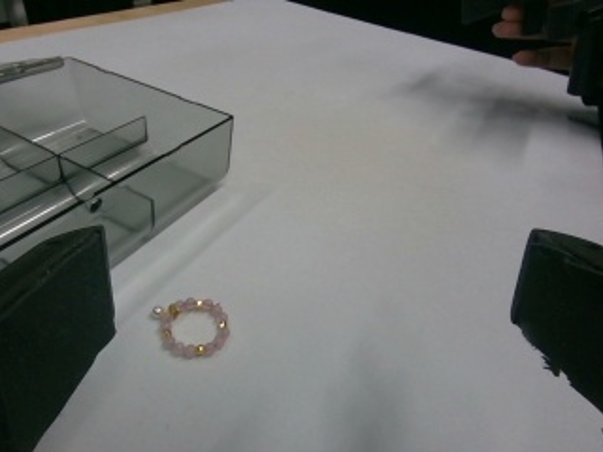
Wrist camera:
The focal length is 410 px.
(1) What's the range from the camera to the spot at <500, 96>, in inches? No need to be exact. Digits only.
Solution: 17
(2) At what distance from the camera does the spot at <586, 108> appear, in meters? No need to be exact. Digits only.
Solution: 0.46
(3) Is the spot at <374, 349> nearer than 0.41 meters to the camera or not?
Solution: Yes
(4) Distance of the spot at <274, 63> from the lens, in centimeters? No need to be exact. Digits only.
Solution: 42
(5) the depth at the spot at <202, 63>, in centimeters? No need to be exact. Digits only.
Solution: 39
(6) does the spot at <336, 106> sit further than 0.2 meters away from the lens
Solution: Yes
